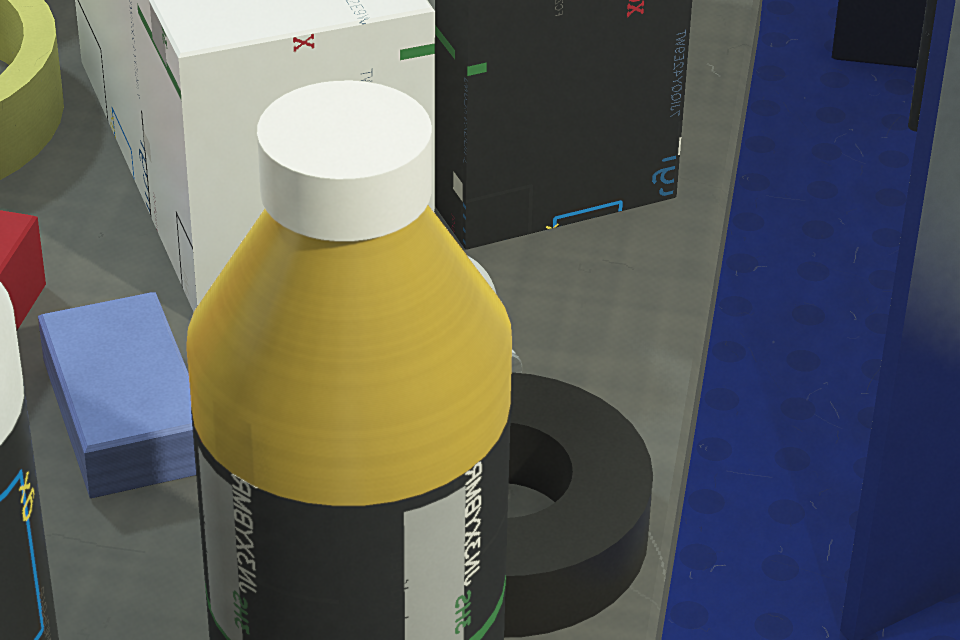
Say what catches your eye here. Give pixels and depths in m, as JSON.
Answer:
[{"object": "block", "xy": [121, 392], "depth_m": 0.564}]

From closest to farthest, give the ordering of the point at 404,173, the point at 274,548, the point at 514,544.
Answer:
the point at 404,173 → the point at 274,548 → the point at 514,544

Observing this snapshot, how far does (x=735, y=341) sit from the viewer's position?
1.902m

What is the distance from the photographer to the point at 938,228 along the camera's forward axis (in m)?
1.433

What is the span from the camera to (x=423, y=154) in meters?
0.410

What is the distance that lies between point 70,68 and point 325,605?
0.301 meters

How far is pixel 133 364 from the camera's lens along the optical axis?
0.572 meters

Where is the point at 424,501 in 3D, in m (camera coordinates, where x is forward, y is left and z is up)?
(0.432, 0.010, -0.033)

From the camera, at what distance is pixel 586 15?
605 mm

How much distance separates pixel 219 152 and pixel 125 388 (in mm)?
62

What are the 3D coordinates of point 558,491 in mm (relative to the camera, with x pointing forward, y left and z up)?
(557, -18, -40)

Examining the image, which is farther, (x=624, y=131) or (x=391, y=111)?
(x=624, y=131)

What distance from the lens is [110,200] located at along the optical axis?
65.1 cm

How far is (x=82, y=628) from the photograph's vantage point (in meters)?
0.527

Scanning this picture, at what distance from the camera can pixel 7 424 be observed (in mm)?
424

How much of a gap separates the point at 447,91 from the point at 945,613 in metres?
1.135

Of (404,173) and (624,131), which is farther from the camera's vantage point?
(624,131)

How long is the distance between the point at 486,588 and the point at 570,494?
7.6cm
